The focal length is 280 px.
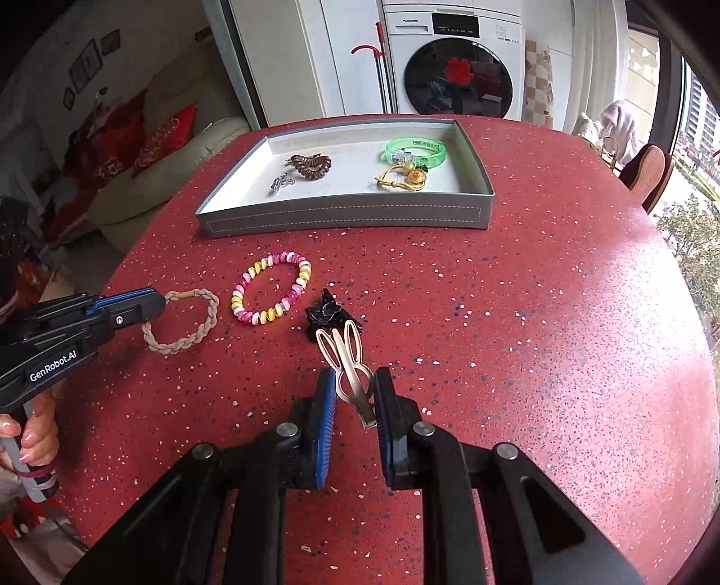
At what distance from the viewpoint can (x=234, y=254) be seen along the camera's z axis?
0.254 m

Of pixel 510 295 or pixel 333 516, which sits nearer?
pixel 333 516

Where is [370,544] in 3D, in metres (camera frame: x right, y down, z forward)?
(0.009, 0.125, 0.106)

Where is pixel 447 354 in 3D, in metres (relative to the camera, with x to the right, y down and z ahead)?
(0.058, 0.029, 0.163)

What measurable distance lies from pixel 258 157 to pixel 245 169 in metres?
0.042

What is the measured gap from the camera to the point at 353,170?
0.300 m

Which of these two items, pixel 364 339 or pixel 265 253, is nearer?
pixel 364 339

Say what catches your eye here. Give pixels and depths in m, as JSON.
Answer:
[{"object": "cream rabbit-ear hair clip", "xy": [344, 360], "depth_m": 0.133}]

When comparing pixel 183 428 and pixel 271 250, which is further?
pixel 271 250

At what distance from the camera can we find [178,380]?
0.182 metres

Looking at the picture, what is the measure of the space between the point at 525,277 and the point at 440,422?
129 millimetres

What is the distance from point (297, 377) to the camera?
0.560ft

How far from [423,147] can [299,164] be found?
0.535ft

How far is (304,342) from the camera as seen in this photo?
185 mm

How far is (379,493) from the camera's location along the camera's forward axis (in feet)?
0.404

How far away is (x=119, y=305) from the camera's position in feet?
0.435

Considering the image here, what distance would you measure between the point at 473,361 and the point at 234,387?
0.517 ft

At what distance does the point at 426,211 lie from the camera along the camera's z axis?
21.4 cm
